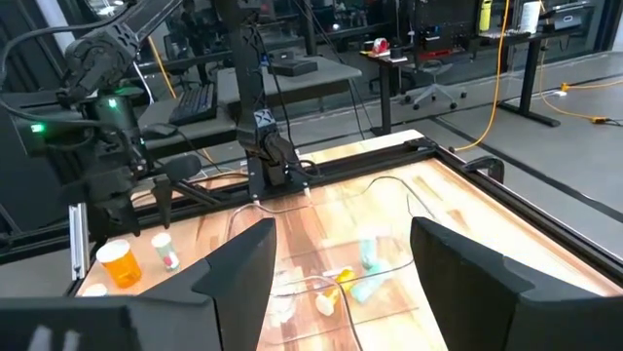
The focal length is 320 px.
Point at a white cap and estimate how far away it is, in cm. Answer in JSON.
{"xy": [323, 302], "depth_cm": 40.6}
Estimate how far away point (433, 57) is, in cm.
226.1
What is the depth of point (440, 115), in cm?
340.4
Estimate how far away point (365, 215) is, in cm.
57.6
